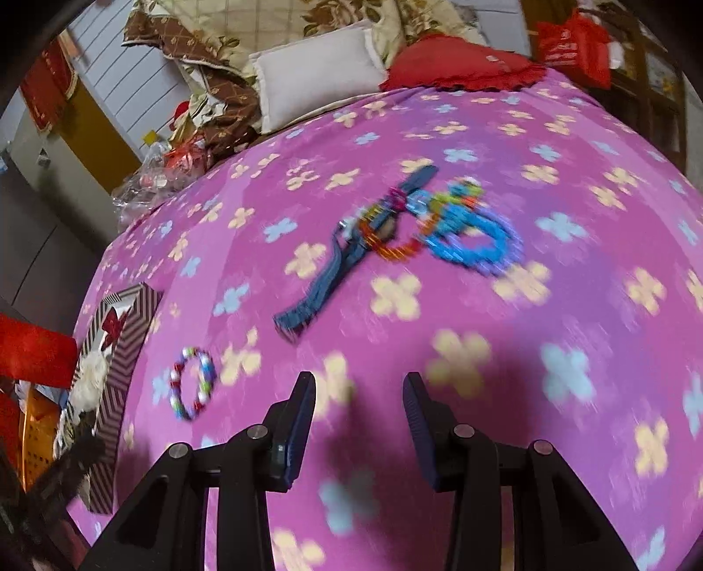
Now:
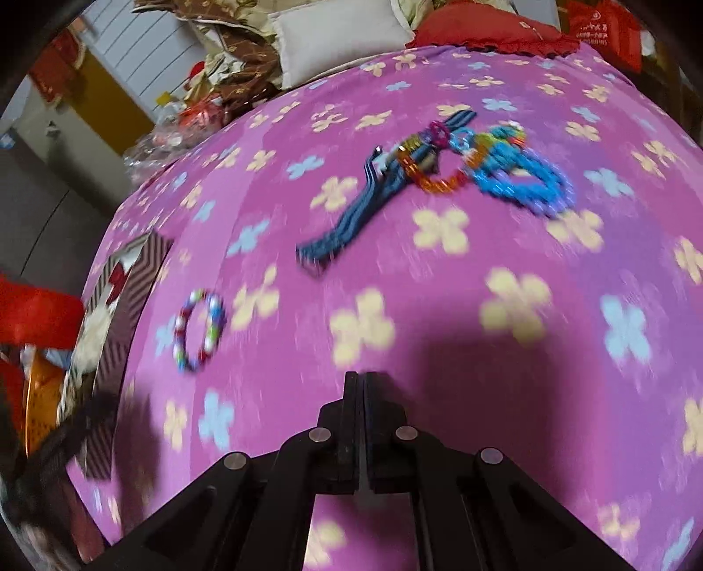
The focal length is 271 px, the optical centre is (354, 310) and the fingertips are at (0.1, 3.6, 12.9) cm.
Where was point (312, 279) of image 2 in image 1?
[289, 343]
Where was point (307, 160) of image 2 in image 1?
[282, 222]
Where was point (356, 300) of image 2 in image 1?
[325, 362]
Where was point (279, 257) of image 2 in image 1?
[259, 320]
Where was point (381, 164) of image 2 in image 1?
[346, 234]
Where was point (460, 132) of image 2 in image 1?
[418, 194]
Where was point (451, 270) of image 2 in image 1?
[403, 333]
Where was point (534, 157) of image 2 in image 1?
[485, 214]
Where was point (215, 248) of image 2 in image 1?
[202, 306]
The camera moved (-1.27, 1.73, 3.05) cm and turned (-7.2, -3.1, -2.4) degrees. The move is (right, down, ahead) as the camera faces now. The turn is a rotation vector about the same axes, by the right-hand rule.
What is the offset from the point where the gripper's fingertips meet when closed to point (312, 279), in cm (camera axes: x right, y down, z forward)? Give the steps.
Match in image 1: (289, 343)
Lens distortion: too large to triangulate
Depth by eye ≈ 17.2 cm
Right of the camera = (x - centre x) · depth / focal length = (312 - 354) · 17.2 / 271 = -2.7 cm
Down from the camera = (y - centre y) · depth / focal length = (279 - 310) · 17.2 / 271 = -2.0 cm
Offset = (right, down, depth) - fingertips = (-2.7, -2.0, 17.2) - (0.1, 3.6, 12.9) = (-2.8, -5.6, 4.3) cm
Between the fingers? no
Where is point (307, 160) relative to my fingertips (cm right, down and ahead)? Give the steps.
Match in image 1: (282, 222)
Lens distortion: too large to triangulate
Depth by eye ≈ 24.7 cm
Right of the camera ≈ -4.8 cm
Down from the camera ≈ -15.6 cm
Offset = (right, down, depth) - fingertips = (-4.8, -15.6, 24.7) - (0.1, 3.6, 12.9) = (-4.9, -19.2, 11.8) cm
Between the fingers? no
